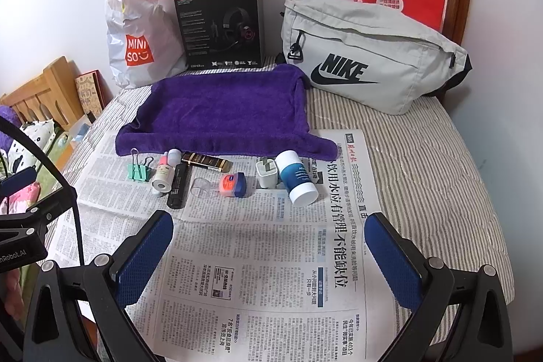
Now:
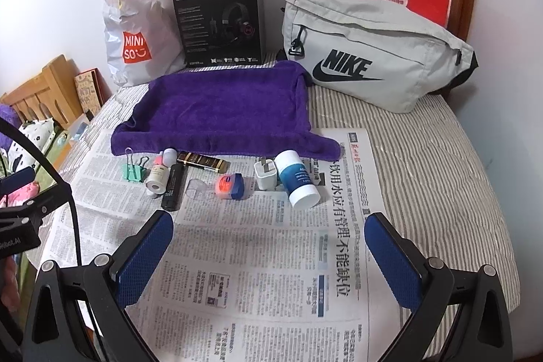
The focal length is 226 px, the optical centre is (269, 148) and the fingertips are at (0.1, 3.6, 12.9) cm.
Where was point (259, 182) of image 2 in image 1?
[261, 181]
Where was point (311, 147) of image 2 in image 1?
[309, 148]
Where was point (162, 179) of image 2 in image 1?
[168, 178]
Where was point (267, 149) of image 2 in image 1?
[267, 150]
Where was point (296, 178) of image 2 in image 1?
[296, 177]
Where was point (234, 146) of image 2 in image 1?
[235, 147]
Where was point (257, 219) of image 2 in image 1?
[259, 215]
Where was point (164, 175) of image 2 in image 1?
[169, 174]
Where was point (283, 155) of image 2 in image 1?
[284, 155]
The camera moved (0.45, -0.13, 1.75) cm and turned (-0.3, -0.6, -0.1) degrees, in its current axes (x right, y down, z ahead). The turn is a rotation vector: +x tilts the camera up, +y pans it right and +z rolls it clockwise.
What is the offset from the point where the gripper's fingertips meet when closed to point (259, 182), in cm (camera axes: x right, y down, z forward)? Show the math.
Same point in image 1: (261, 181)
Lens distortion: small
Without the rotation = (261, 181) rotated by (0.3, 0.6, 0.1) degrees = (263, 180)
Disparity in x = 263 − 259 = 4 px, too small to triangulate
Estimated depth ≈ 29.1 cm
Right of the camera = (x − centre x) × depth ÷ focal length = (259 − 269) × 29.1 ÷ 226 = -1.3 cm
Down from the camera = (y − centre y) × depth ÷ focal length = (182 − 148) × 29.1 ÷ 226 = 4.4 cm
From the fingertips = (right, down, depth) − fingertips = (-1.3, 4.4, 29.1) − (0.1, 3.6, 12.9) = (-1.4, 0.8, 16.2) cm
Between the fingers? no
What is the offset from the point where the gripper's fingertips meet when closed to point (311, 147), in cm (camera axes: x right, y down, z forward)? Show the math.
Same point in image 1: (309, 148)
Lens distortion: small
Without the rotation = (309, 148) rotated by (0.3, 0.6, 0.1) degrees = (311, 147)
Disparity in x = 311 − 311 = 0 px, too small to triangulate
Estimated depth ≈ 32.0 cm
Right of the camera = (x − centre x) × depth ÷ focal length = (311 − 269) × 32.0 ÷ 226 = 5.9 cm
Down from the camera = (y − centre y) × depth ÷ focal length = (147 − 148) × 32.0 ÷ 226 = -0.1 cm
From the fingertips = (right, down, depth) − fingertips = (5.9, -0.1, 32.0) − (0.1, 3.6, 12.9) = (5.8, -3.7, 19.1) cm
Between the fingers? no
